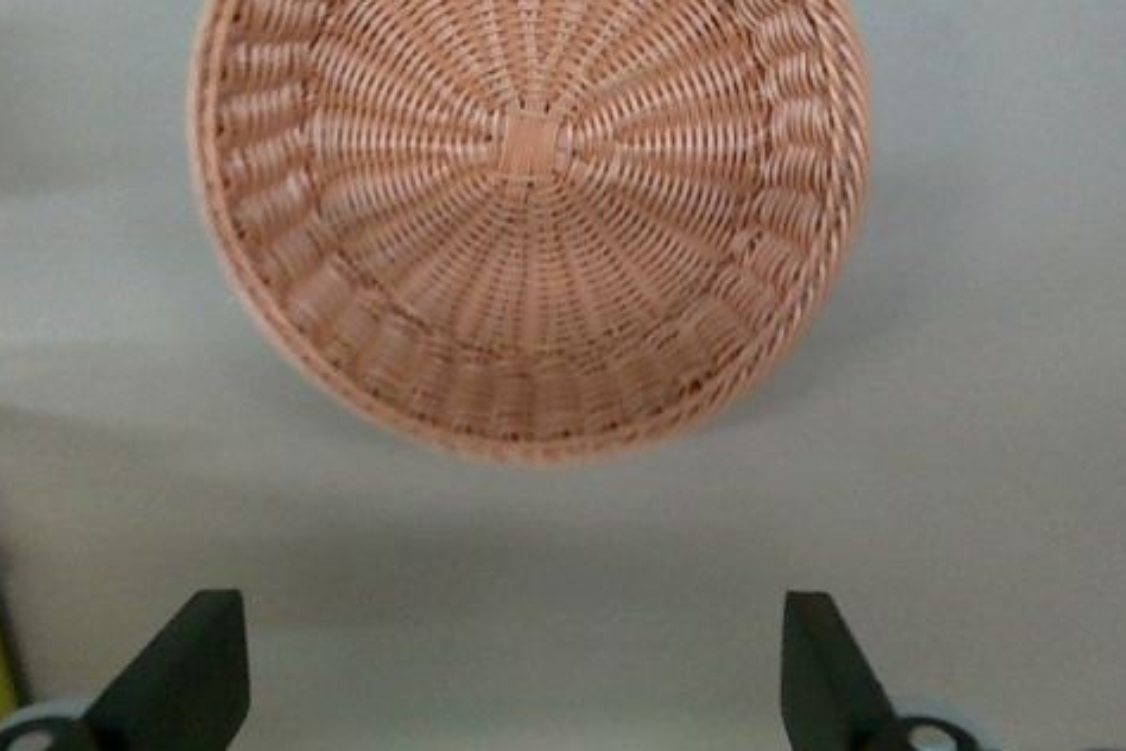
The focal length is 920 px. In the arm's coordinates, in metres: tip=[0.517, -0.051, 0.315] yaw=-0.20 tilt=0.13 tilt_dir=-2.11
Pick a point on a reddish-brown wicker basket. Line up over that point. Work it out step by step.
Reddish-brown wicker basket: at (530, 115)
Going straight down, the gripper lands at: (587, 246)
Offset right in the image ≈ -0.026 m
Offset up in the image ≈ 0.063 m
Image right, in the arm's axes = (cos(yaw), sin(yaw)) = (cos(-0.20), sin(-0.20)) = (0.980, -0.199)
Image up, in the arm's axes = (-sin(yaw), cos(yaw)) = (0.199, 0.980)
Move = offset right · image right + offset up · image up = -0.026 · (0.980, -0.199) + 0.063 · (0.199, 0.980) = (-0.013, 0.067) m
Goal = tip + move = (0.517, -0.051) + (-0.013, 0.067) = (0.504, 0.016) m
Distance to move = √((-0.013)² + 0.067²) = 0.068 m
Lined up already (within 0.02 m)? 0.068 ≥ 0.02, so no
